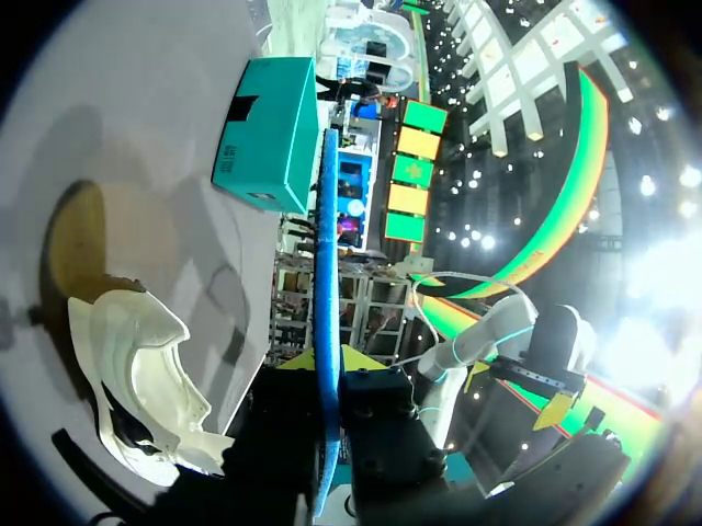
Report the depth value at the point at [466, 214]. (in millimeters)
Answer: 5638
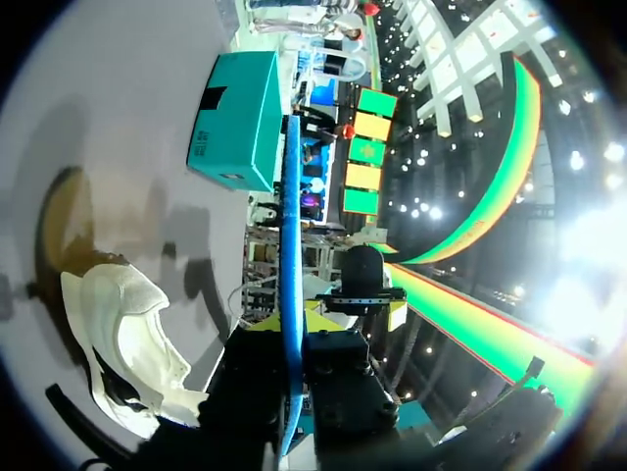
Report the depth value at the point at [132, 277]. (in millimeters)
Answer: 127
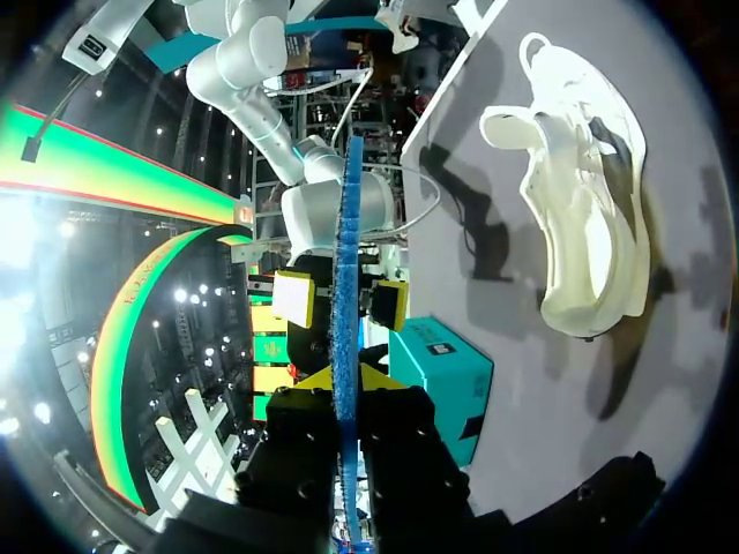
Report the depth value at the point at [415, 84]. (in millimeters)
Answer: 2110
